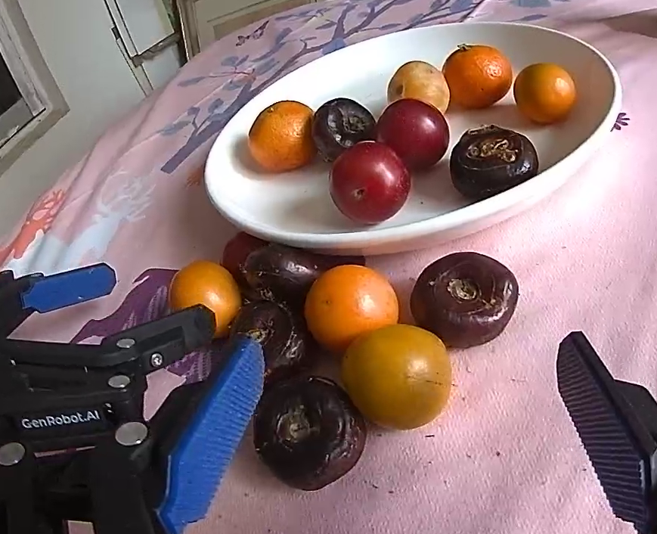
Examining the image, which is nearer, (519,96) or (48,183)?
(519,96)

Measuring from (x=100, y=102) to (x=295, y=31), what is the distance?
3.392 ft

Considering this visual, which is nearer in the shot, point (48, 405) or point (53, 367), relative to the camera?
point (48, 405)

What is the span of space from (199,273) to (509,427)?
0.494 feet

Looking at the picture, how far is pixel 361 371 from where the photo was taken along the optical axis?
15.1 cm

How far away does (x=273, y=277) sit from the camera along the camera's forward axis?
19.7 cm

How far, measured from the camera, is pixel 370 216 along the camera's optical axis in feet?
0.711

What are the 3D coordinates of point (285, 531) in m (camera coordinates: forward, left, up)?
(0.148, 0.019, -0.095)

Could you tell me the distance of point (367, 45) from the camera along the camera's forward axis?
14.08 inches

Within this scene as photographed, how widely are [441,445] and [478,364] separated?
0.035 meters

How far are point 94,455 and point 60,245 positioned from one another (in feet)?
1.186

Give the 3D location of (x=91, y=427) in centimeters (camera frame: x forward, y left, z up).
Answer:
(12.2, 7.3, -4.9)

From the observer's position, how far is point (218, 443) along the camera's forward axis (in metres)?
0.093

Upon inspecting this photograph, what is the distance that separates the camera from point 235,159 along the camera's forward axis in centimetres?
30.1

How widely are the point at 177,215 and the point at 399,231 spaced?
0.695 feet

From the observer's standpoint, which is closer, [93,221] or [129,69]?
[93,221]

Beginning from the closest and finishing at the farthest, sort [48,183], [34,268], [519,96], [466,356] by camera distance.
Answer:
1. [466,356]
2. [519,96]
3. [34,268]
4. [48,183]

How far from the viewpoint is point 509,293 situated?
164 millimetres

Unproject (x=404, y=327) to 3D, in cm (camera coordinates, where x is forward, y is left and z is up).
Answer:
(15.6, -2.5, -2.1)

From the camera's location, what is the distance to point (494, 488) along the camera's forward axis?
0.433ft

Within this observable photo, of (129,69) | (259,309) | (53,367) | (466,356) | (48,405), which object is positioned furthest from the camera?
(129,69)

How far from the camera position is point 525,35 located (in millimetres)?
290

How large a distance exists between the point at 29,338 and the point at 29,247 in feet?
0.441
